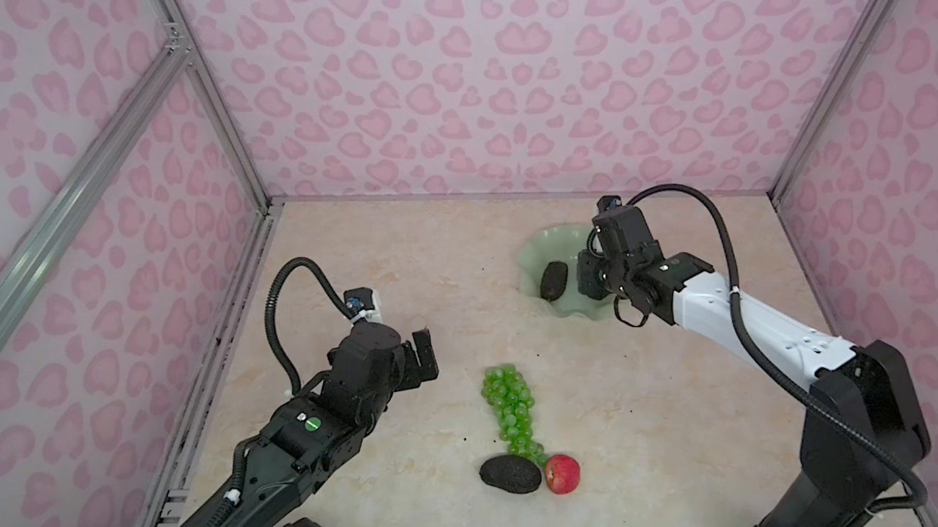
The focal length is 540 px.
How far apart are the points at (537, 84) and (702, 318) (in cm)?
62.0
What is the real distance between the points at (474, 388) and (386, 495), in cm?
21.8
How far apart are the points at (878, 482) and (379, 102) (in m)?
0.966
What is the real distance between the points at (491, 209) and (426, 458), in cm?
56.3
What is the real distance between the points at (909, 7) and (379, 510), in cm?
115.7
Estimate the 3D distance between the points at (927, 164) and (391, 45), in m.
0.917
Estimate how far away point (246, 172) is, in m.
1.185
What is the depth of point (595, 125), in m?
1.133
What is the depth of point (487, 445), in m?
0.875
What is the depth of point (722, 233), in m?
0.660
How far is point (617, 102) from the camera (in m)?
1.081
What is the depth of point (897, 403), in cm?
47.0
